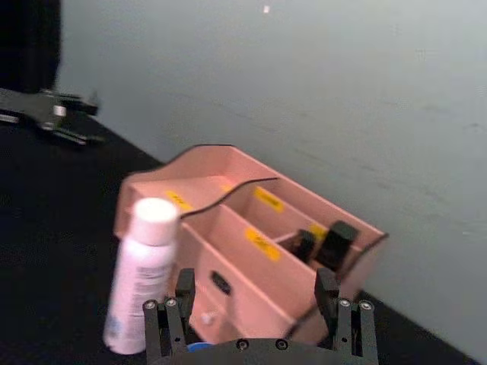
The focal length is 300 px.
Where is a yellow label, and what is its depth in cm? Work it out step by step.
Position in the image: (253, 235)
Edge pixels: (246, 229), (279, 259)
Apparent span = sqrt((279 - 246)^2 + (259 - 229)^2) = 45 px
Physical span ≈ 5.0 cm
Depth = focal length * physical span / apparent span = 300 * 5.0 / 45 = 33.3 cm
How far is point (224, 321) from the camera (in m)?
0.303
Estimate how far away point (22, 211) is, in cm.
40.4
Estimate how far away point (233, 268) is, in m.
0.284
